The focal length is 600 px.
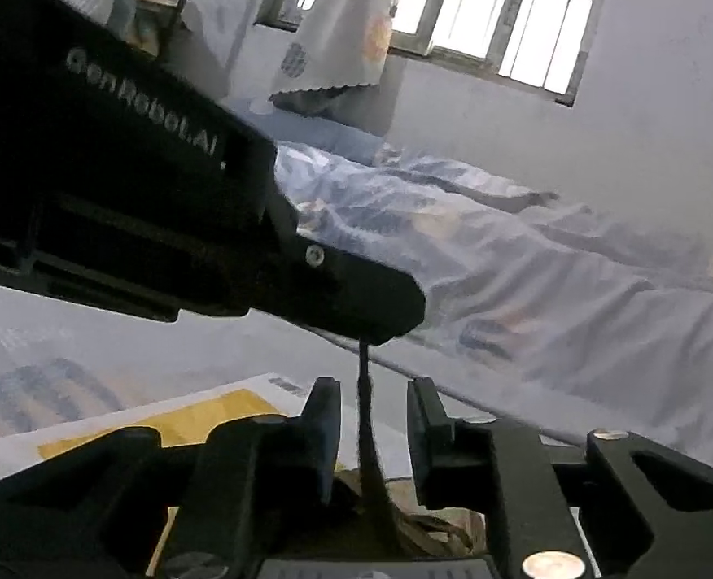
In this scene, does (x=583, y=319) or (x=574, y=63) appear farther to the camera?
(x=574, y=63)

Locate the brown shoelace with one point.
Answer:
[368, 445]

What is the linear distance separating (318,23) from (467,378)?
111.5cm

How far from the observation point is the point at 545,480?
0.076 metres

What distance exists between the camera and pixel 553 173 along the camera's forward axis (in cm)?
140.6

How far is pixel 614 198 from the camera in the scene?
1.351 metres

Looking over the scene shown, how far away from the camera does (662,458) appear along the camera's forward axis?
0.259 feet

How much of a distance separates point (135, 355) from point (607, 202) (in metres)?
1.192

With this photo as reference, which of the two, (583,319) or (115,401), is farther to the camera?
(583,319)

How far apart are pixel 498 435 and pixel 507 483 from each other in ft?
0.051

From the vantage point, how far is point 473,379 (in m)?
0.750

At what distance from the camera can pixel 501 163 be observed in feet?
4.769

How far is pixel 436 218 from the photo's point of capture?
1.041 m

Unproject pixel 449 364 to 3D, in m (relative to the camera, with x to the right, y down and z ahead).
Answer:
(0.121, 0.099, 0.789)

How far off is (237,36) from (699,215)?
1.385 m

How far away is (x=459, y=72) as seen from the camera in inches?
58.93

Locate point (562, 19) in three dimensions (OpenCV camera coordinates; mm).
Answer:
(571, -743, 1506)

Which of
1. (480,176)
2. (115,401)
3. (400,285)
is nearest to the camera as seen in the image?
(400,285)
